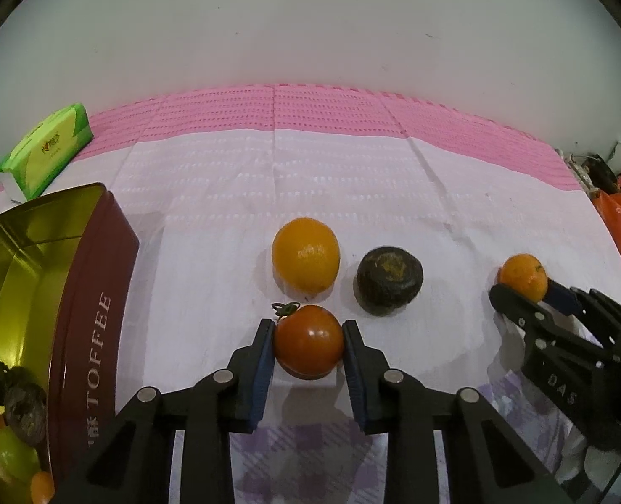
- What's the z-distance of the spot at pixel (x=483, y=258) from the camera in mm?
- 166 millimetres
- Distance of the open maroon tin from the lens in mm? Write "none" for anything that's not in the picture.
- 94 millimetres
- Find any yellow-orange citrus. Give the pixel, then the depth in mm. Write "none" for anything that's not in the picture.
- (x=305, y=261), 122 millimetres
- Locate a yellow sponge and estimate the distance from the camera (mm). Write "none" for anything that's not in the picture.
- none
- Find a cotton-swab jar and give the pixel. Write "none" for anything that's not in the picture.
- none
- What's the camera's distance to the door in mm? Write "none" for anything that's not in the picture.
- none
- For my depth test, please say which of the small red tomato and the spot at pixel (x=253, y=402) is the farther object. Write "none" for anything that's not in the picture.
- The small red tomato
